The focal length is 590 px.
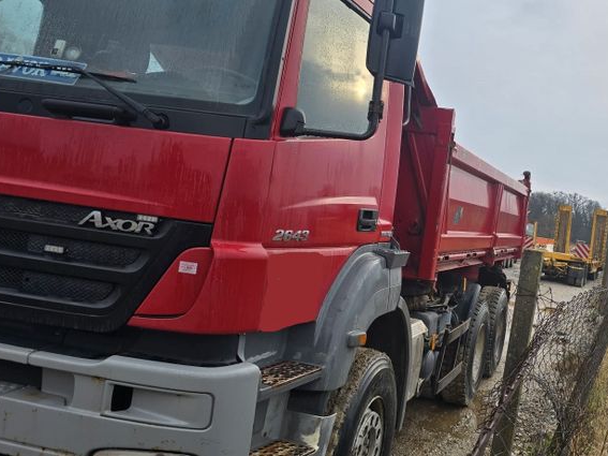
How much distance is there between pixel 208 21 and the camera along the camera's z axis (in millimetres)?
2480

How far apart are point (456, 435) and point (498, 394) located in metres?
1.67

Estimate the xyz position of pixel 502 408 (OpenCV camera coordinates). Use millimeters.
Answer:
(1156, 1050, 3410)

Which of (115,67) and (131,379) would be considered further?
(115,67)

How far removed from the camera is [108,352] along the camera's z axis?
2228 mm

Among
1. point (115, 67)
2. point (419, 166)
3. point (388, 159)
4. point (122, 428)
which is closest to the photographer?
point (122, 428)

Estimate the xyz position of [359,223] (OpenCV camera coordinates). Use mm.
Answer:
(290, -22, 3058)

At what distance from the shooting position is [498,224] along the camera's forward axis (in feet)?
23.1

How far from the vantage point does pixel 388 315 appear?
3.65m

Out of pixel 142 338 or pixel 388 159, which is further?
pixel 388 159

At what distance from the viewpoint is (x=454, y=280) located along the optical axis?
20.0 ft

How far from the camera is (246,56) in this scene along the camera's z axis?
7.86 ft

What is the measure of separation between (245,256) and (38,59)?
1.23 metres

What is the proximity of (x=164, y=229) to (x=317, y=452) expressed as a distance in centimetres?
125

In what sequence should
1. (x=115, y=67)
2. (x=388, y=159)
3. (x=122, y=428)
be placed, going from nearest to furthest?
(x=122, y=428) < (x=115, y=67) < (x=388, y=159)

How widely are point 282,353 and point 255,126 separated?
1.05m

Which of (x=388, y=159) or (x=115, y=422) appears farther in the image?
(x=388, y=159)

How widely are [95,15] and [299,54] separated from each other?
90cm

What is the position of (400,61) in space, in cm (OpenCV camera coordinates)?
(42, -72, 253)

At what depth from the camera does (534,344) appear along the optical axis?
3729 millimetres

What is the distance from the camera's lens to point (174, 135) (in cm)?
221

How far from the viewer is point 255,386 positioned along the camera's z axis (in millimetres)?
2175

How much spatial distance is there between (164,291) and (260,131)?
0.70 metres
